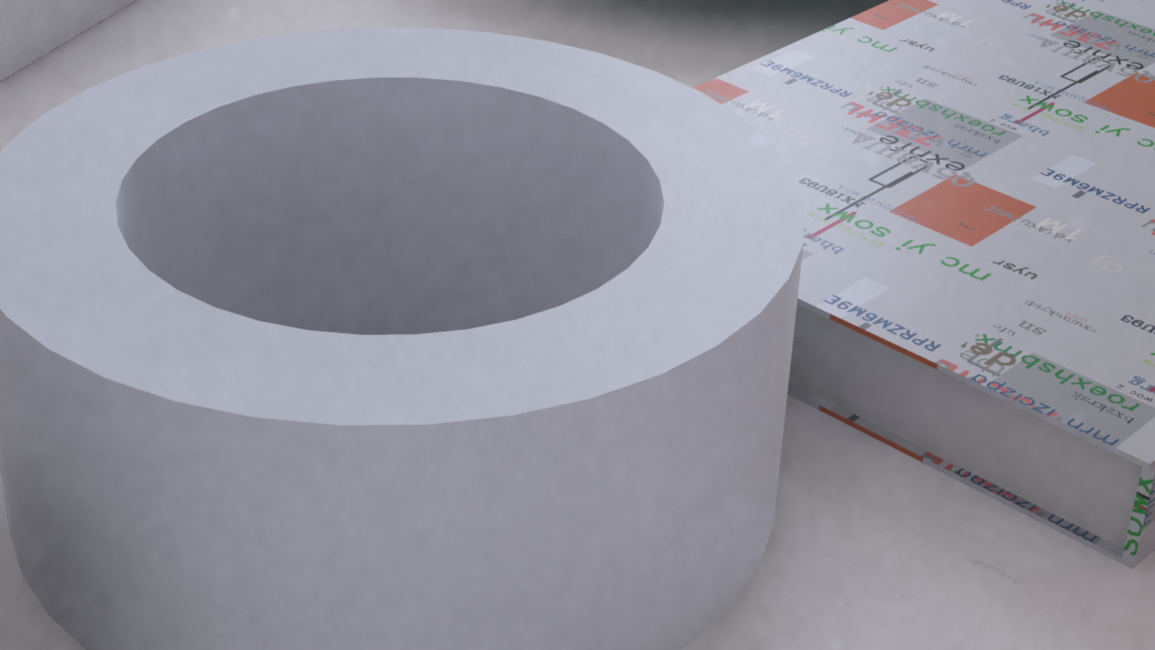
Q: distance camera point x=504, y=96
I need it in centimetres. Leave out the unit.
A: 30.6
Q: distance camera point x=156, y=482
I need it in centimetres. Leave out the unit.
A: 23.7
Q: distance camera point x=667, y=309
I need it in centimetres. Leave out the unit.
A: 25.0
